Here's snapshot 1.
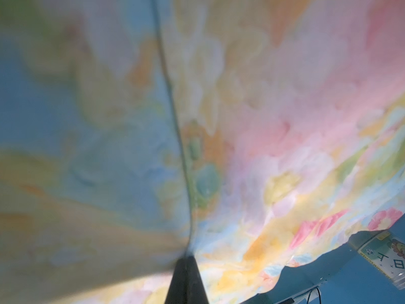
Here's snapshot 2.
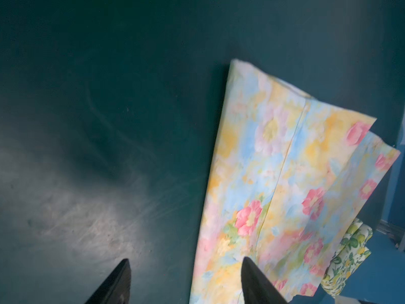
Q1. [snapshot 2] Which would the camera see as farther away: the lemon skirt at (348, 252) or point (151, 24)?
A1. lemon skirt at (348, 252)

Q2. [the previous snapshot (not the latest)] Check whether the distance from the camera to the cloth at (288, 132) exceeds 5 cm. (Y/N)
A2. Y

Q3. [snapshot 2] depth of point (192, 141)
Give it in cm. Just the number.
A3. 14.2

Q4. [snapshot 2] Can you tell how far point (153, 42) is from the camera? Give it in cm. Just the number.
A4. 10.7

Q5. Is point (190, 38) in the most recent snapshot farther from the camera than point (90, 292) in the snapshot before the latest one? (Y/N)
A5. Y

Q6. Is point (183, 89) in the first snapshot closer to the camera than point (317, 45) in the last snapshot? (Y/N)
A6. Y

